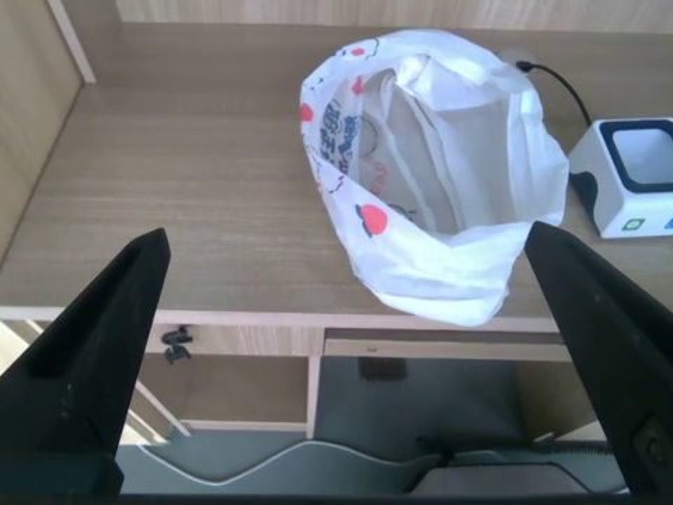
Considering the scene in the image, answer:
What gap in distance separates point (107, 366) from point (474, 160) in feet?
1.61

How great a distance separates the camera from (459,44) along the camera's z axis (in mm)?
516

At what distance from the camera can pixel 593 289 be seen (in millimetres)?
103

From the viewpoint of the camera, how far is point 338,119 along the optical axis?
0.51 m

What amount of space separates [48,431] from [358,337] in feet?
1.47

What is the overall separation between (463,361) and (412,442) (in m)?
0.24

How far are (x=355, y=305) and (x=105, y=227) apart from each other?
26.3 centimetres

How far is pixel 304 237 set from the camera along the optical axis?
1.524ft

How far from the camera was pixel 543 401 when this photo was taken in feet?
3.32

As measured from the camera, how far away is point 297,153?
1.738 feet

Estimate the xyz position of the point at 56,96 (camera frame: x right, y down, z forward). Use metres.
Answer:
(-0.325, -0.182, 0.513)

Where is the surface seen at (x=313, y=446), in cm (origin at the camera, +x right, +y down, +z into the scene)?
(-5.2, 43.2, 101.2)

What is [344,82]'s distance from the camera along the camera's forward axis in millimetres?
498

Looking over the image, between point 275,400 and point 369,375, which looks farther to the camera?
point 369,375

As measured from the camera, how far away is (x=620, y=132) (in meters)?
0.49

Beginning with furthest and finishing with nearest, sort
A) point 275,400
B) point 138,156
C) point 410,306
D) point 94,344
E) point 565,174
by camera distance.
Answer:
point 275,400 > point 138,156 > point 565,174 > point 410,306 > point 94,344

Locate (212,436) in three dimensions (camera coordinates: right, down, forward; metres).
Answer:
(-0.276, 0.411, 0.997)

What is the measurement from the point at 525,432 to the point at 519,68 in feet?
2.65

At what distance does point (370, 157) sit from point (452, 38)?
154 millimetres

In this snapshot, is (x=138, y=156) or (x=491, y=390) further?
(x=491, y=390)

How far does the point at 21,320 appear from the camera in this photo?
45.1 centimetres

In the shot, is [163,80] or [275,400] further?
[275,400]

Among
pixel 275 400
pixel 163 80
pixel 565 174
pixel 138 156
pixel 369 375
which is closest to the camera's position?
pixel 565 174
